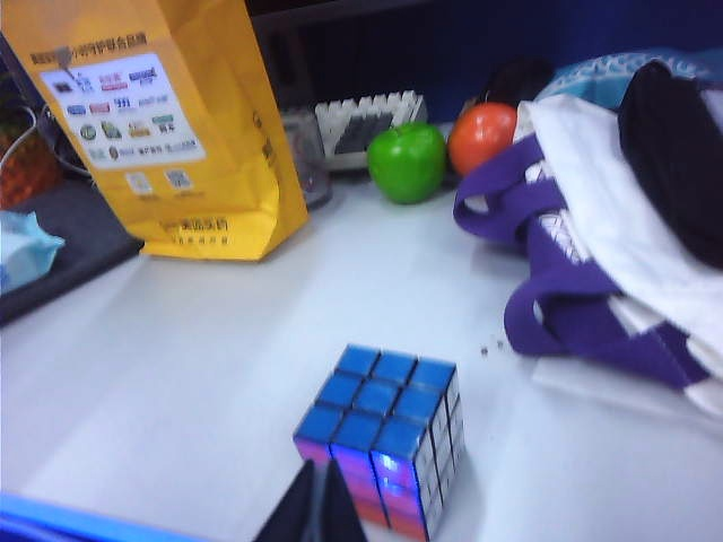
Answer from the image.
| forward distance from the jaw tips along the approach axis to the cube at (383, 434) | 8.5 centimeters |
| lateral correction for the cube at (383, 434) | Right |
